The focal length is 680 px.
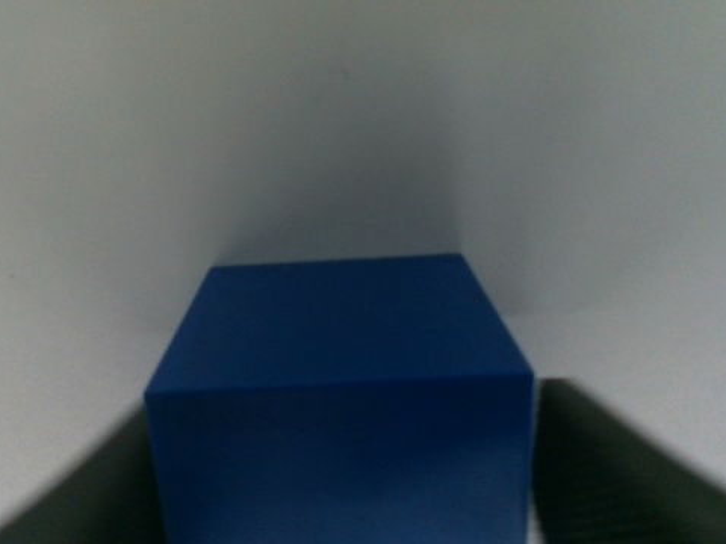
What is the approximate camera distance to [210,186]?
0.438ft

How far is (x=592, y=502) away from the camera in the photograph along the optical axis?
90mm

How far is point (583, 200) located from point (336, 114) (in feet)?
0.170

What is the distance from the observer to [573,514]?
97mm

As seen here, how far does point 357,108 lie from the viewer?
129 mm

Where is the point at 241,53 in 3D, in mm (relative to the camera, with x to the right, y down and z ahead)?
(-23, -40, 126)

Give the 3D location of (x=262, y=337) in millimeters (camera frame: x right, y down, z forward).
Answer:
(-16, 10, 105)

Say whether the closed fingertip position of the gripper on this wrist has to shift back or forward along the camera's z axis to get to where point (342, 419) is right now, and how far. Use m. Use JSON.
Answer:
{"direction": "back", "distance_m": 0.025}

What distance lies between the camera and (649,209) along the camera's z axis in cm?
13.8

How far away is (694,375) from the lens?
148mm

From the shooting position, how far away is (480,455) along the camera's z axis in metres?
0.097

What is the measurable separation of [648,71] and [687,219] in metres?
0.030

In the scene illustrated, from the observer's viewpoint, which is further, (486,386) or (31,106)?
(31,106)

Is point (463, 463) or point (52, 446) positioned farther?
point (52, 446)

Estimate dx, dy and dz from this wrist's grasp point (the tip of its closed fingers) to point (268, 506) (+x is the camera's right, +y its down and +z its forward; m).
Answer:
(-0.012, 0.004, -0.022)

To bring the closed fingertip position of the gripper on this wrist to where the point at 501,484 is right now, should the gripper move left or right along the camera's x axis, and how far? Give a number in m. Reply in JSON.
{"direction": "right", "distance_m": 0.021}

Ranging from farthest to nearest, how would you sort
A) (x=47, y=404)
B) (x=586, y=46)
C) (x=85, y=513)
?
(x=47, y=404)
(x=586, y=46)
(x=85, y=513)

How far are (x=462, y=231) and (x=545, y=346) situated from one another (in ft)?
0.106

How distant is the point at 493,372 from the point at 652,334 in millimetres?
65

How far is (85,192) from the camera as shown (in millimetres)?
135

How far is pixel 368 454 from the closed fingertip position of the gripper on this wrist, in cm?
2.4

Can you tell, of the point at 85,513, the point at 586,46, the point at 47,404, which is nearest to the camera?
the point at 85,513

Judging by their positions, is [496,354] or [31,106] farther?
[31,106]

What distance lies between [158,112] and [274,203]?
1.10 inches

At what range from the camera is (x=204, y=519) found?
0.096m

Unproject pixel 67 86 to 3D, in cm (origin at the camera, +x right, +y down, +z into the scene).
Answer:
(-5.6, -3.5, 12.8)

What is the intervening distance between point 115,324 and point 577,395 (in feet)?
0.307
